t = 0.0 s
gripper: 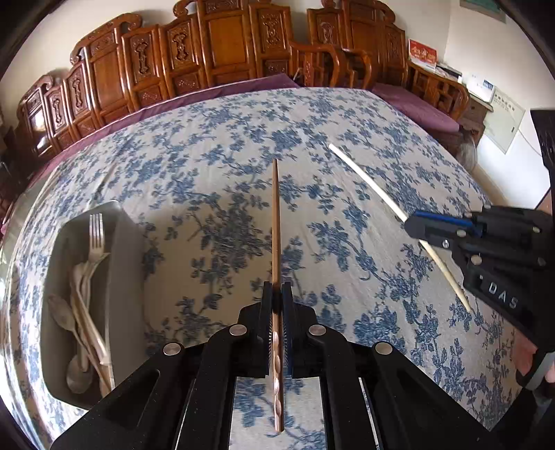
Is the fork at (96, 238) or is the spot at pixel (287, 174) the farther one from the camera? the spot at pixel (287, 174)
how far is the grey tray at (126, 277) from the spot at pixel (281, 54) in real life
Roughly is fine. approx. 122 cm
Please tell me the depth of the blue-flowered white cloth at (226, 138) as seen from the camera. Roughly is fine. approx. 33 cm
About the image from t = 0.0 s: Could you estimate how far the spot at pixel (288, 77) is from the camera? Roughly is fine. approx. 87 cm
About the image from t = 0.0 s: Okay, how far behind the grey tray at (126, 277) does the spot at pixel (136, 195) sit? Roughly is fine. approx. 10 cm
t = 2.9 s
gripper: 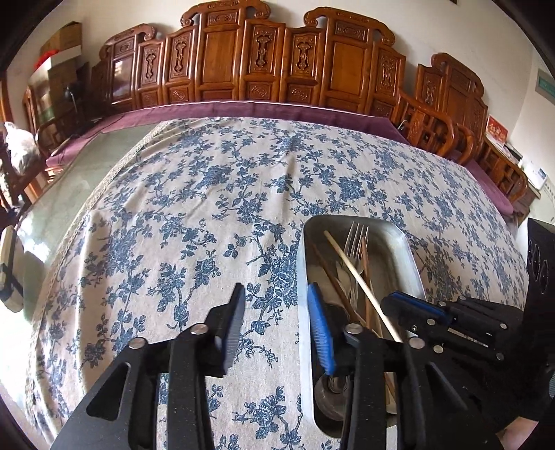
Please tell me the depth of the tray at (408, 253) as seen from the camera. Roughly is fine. approx. 20 cm
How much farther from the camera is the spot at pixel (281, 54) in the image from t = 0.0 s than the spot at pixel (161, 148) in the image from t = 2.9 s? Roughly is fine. 43 cm
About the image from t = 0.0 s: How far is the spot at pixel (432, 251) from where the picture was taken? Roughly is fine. approx. 13 cm
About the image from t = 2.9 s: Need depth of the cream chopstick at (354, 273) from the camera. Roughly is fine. approx. 20 cm
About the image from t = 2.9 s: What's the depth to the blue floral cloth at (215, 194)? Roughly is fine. approx. 31 cm
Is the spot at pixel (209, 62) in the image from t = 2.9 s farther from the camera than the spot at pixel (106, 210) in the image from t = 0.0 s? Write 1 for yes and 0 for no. 1
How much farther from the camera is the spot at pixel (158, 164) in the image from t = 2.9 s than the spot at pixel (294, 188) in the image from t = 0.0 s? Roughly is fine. 10 cm
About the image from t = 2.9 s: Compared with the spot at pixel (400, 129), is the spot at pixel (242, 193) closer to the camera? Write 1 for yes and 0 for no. 1
